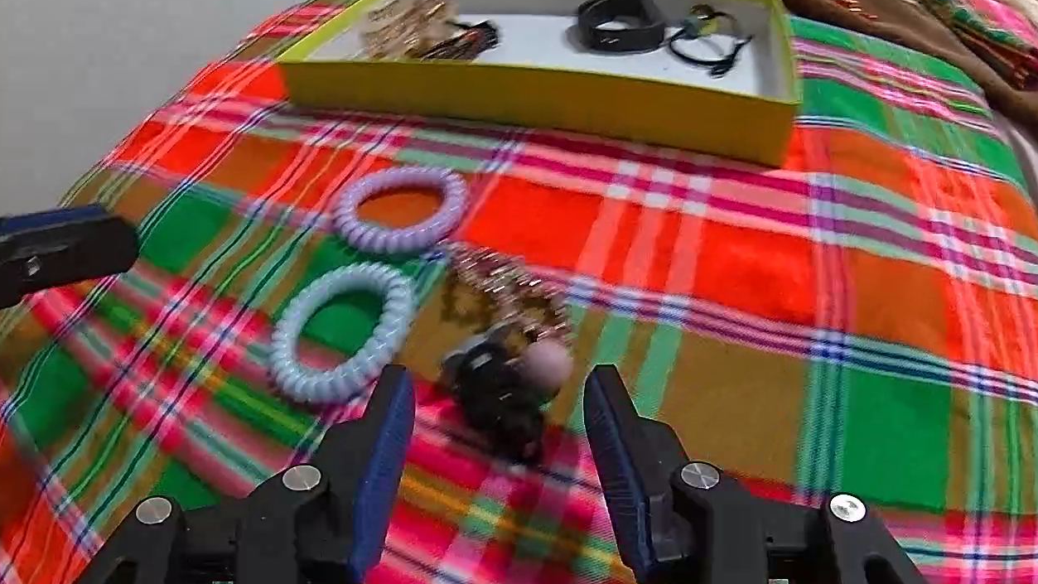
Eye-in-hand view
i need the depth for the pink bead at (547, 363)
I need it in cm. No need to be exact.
around 14cm
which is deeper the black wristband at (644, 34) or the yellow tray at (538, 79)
the black wristband
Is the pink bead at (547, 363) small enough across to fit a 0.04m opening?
yes
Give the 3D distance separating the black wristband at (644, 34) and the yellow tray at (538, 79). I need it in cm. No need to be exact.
around 10cm
